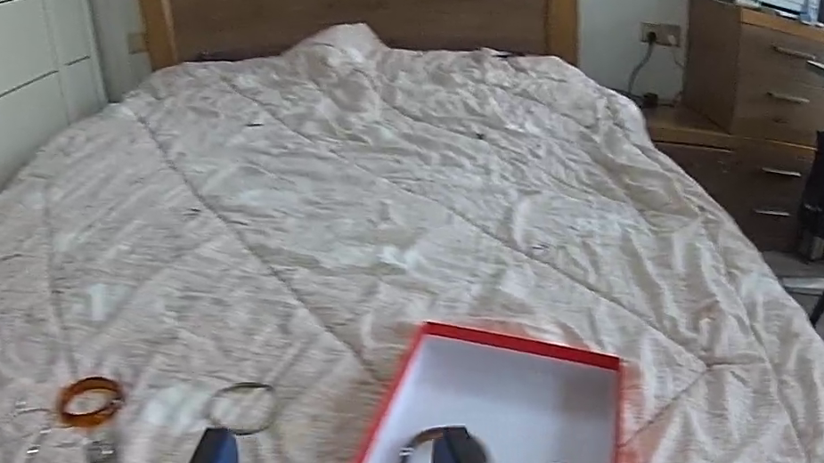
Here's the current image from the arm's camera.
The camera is 37.6 cm above the bed.
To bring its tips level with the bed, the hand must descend 27.2 cm.
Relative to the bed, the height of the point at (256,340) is 0.0 cm.
